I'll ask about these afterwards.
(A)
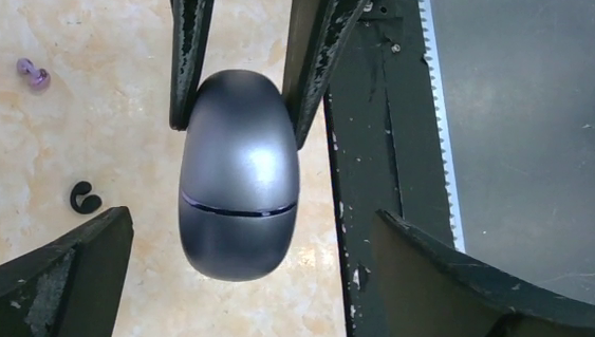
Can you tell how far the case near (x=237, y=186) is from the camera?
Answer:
Approximately 92 millimetres.
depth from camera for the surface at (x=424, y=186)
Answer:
About 465 millimetres.
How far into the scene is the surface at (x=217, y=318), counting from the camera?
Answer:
It's 379 millimetres away.
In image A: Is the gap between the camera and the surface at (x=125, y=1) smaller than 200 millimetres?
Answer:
no
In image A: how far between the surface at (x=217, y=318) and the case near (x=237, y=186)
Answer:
The distance is about 317 millimetres.
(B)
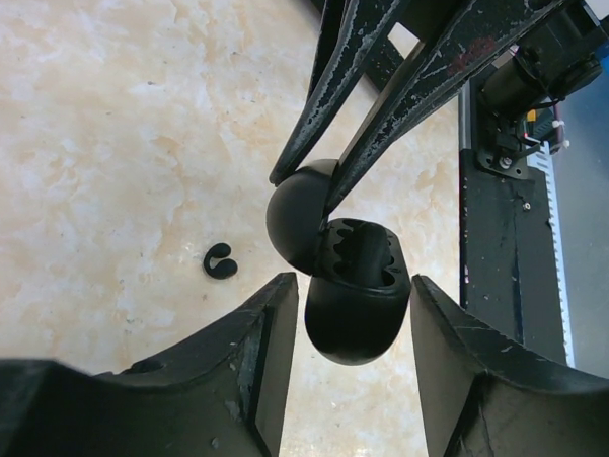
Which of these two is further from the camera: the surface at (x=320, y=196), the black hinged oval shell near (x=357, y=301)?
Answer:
The surface at (x=320, y=196).
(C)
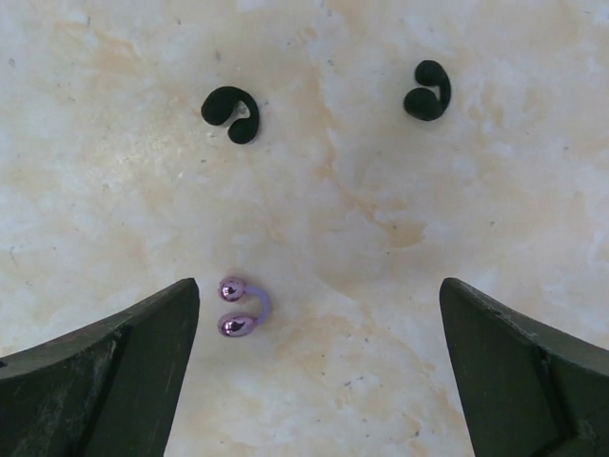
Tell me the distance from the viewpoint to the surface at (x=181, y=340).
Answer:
Estimated at 128 millimetres.
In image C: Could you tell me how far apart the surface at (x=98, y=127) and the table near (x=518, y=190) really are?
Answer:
Around 210 millimetres.
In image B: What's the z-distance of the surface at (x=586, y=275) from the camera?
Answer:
I'd estimate 450 millimetres.
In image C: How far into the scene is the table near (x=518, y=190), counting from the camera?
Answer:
The camera is 208 millimetres from the table near (x=518, y=190).
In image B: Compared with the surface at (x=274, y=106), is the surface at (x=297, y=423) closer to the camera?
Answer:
yes
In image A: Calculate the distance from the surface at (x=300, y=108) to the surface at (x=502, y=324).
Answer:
About 68 millimetres, straight-line.
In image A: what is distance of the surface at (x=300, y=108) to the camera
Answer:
Somewhere near 119 millimetres.
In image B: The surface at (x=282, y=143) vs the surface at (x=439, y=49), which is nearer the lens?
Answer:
It's the surface at (x=439, y=49).
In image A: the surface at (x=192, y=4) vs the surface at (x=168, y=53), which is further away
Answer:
The more distant is the surface at (x=168, y=53).
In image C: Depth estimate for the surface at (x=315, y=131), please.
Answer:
Around 201 millimetres.
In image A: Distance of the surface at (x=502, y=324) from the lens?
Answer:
The surface at (x=502, y=324) sits about 73 millimetres away.
